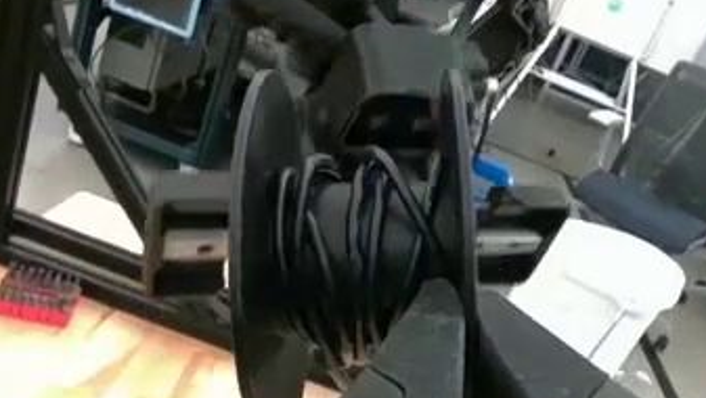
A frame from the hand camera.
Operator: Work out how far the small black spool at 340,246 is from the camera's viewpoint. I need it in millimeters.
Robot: About 123 millimeters from the camera.
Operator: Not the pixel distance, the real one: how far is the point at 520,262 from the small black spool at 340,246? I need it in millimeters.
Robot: approx 220 millimeters
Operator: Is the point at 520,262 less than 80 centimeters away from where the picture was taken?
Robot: yes
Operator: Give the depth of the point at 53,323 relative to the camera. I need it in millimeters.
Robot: Approximately 613 millimeters.
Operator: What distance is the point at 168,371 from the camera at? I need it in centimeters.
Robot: 60.7 centimeters or so.
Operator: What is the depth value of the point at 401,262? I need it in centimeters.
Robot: 12.1 centimeters.
